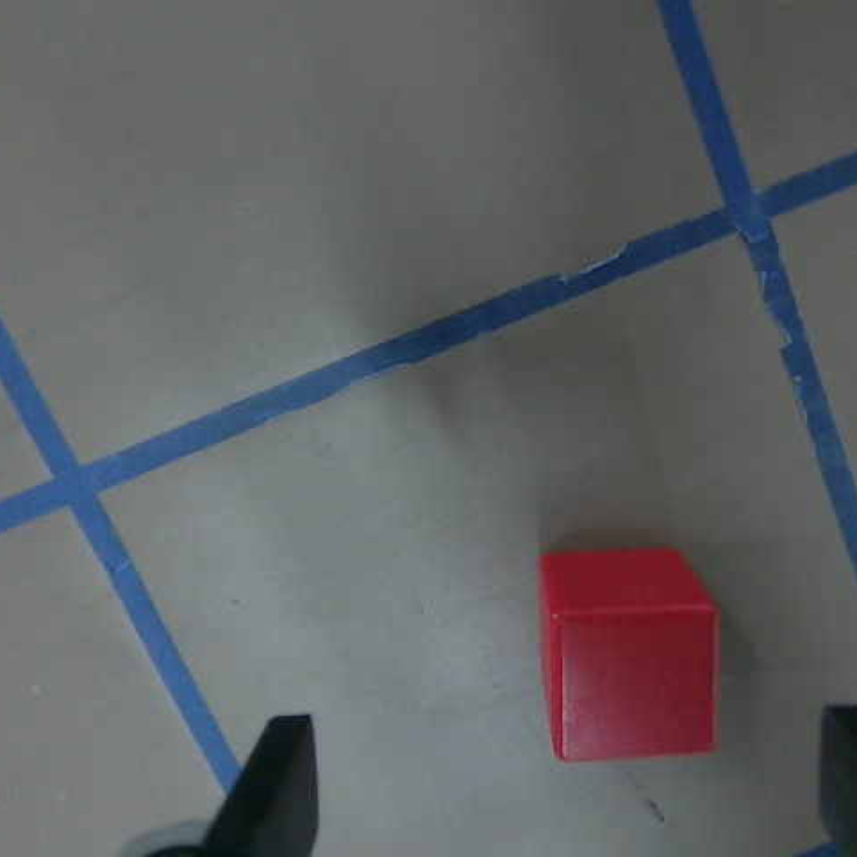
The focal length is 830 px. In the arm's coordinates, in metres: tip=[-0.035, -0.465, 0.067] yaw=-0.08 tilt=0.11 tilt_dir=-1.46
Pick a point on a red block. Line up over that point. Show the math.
Red block: pixel (629, 616)
Where the gripper would land: (539, 597)
Error right in the image ≈ 0.023 m
Error up in the image ≈ -0.001 m
Image right, in the arm's axes = (cos(yaw), sin(yaw)) = (cos(-0.08), sin(-0.08)) = (0.997, -0.080)
Image up, in the arm's axes = (-sin(yaw), cos(yaw)) = (0.080, 0.997)
Move = error right × image right + error up × image up = 0.023 × (0.997, -0.080) + (-0.001) × (0.080, 0.997) = (0.023, -0.003) m
Goal = tip + move = (-0.035, -0.465) + (0.023, -0.003) = (-0.012, -0.468) m
Length of the move = √(0.023² + (-0.003)²) = 0.023 m
Lined up before moving (within 0.02 m)? 0.023 ≥ 0.02, so no
